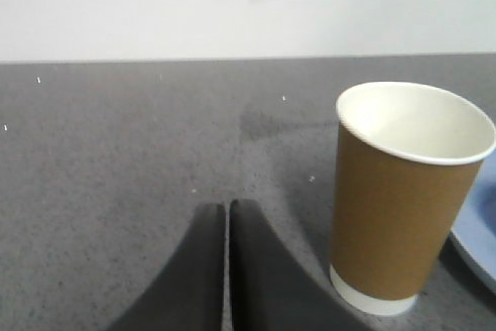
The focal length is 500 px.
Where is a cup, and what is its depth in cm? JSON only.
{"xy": [414, 142], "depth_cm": 32.9}
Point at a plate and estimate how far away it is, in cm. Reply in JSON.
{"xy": [491, 236], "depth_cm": 37.7}
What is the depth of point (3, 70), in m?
0.590
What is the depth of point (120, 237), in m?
0.360
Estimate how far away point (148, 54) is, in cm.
65.4
